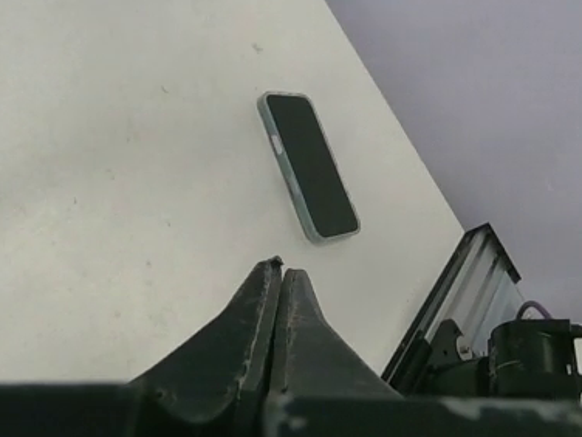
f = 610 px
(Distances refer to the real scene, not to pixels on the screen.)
From point (186, 96), how far is point (299, 166)? 12.2 cm
From point (189, 227), how far is point (380, 326)? 22.3 cm
From point (506, 340), how far is point (123, 149)? 35.2 cm
